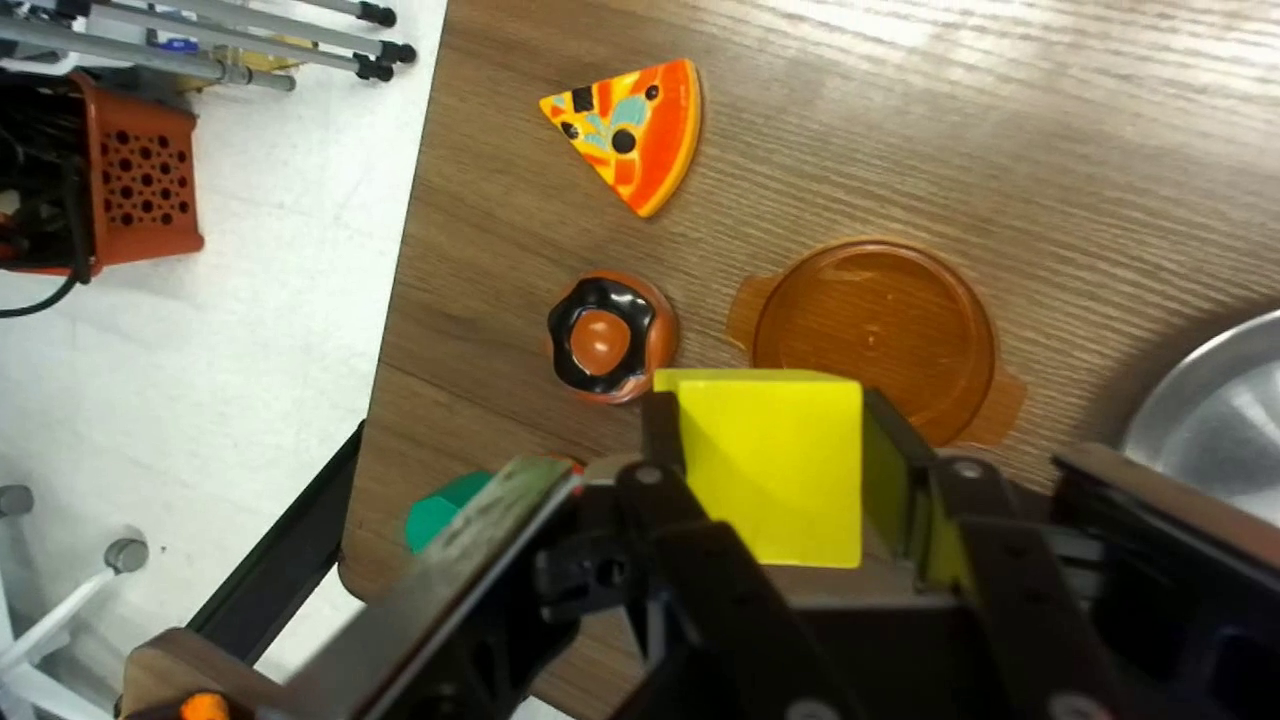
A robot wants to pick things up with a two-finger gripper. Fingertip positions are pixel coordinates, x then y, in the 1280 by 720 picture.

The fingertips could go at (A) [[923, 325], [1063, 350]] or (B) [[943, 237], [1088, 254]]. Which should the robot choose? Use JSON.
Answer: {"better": "A", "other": "misses"}

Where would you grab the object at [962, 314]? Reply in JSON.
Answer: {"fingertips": [[942, 446], [1012, 273]]}

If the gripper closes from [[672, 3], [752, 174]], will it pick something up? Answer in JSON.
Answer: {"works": false, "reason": "slips"}

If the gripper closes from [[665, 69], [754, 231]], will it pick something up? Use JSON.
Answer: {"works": false, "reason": "slips"}

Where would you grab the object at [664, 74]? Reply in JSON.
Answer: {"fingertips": [[634, 55], [640, 235]]}

